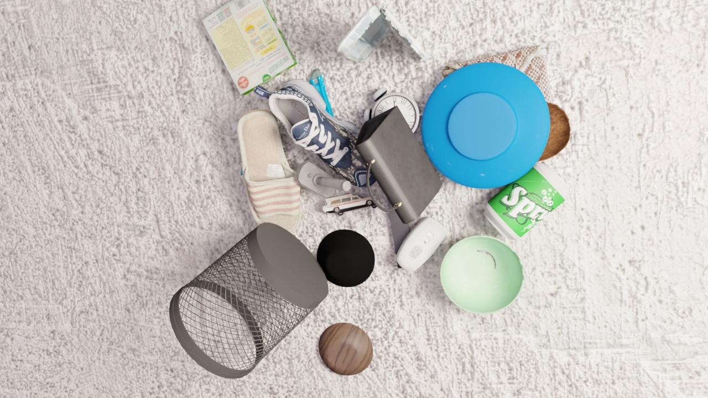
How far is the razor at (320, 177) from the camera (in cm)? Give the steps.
Edge pixels: (297, 167), (348, 192)
True size across the view ≈ 10.7 cm
Apparent size = sqrt((348 - 297)^2 + (192 - 167)^2) = 57 px
Focal length ≈ 510 px
Depth = focal length * true size / apparent size = 510 * 10.7 / 57 = 95.7 cm
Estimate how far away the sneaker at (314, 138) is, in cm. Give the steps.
Edge pixels: (257, 86), (365, 186)
True size across the view ≈ 27.4 cm
Apparent size = sqrt((365 - 257)^2 + (186 - 86)^2) = 147 px
Depth = focal length * true size / apparent size = 510 * 27.4 / 147 = 95.1 cm
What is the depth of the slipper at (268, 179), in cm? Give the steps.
Edge pixels: (263, 110), (291, 233)
True size across the view ≈ 24.9 cm
Apparent size = sqrt((291 - 263)^2 + (233 - 110)^2) = 126 px
Depth = focal length * true size / apparent size = 510 * 24.9 / 126 = 100.8 cm
